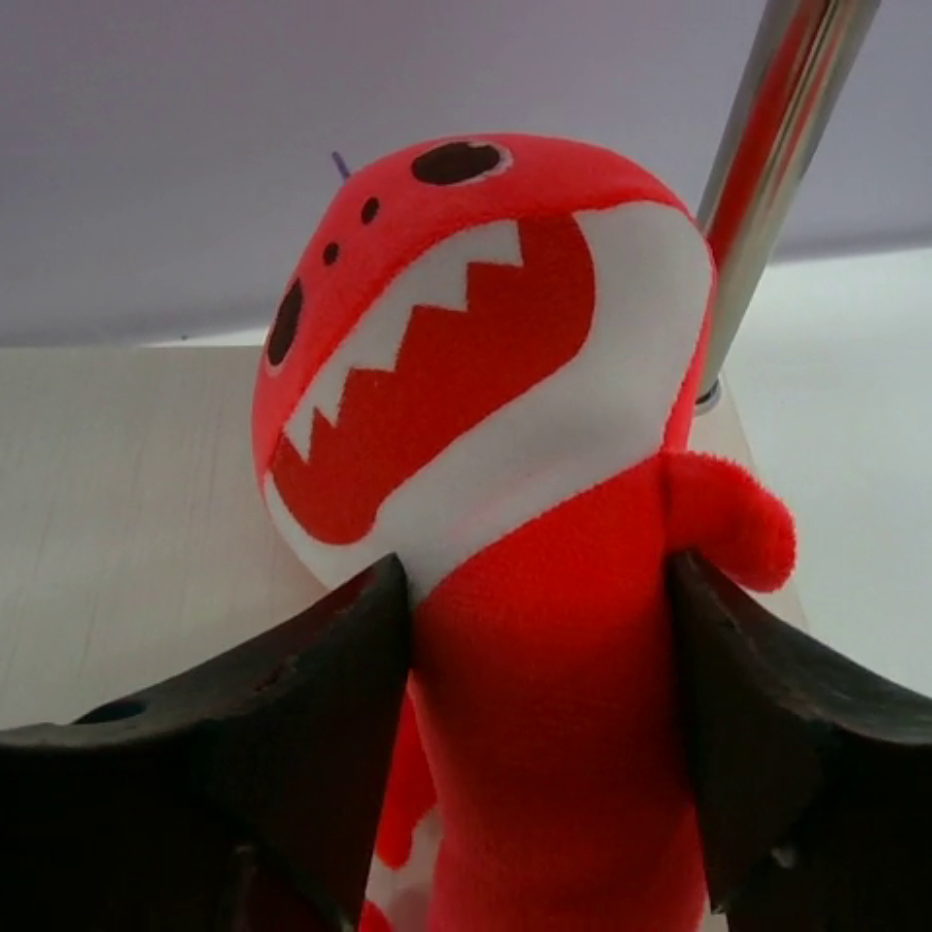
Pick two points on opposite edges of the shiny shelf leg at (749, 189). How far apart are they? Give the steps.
Real size ≈ 2.3 cm
Endpoints: (711, 173), (788, 206)
Size in the image = √((788 − 711)² + (206 − 173)²) = 84 px
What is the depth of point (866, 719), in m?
0.069
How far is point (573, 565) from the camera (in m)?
0.122
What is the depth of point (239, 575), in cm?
21.0
